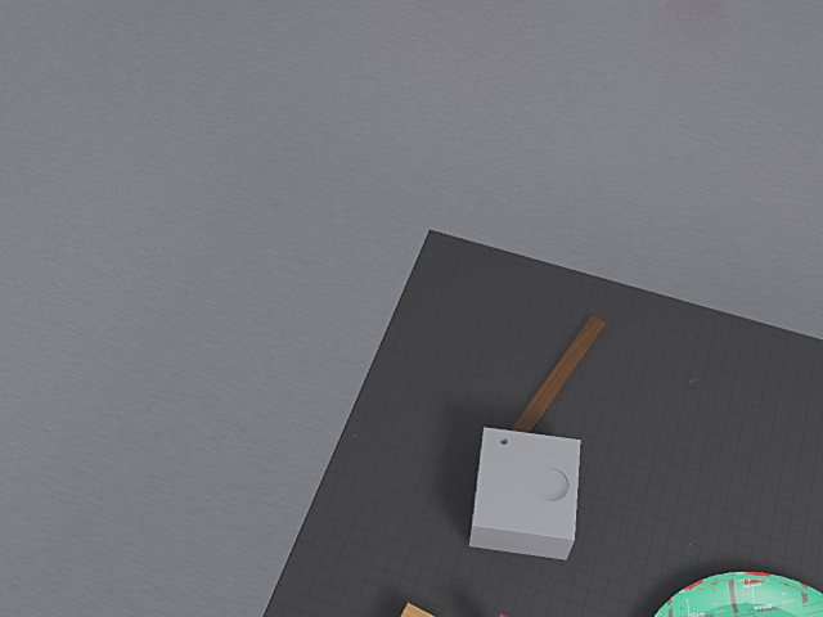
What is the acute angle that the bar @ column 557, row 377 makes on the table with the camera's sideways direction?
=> 55 deg
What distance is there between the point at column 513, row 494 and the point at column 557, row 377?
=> 0.18m
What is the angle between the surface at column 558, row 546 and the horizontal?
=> 90 deg
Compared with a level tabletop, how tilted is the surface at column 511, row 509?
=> 0 deg
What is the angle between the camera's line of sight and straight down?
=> 33 deg
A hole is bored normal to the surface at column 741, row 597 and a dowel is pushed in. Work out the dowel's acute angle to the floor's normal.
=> 26 deg
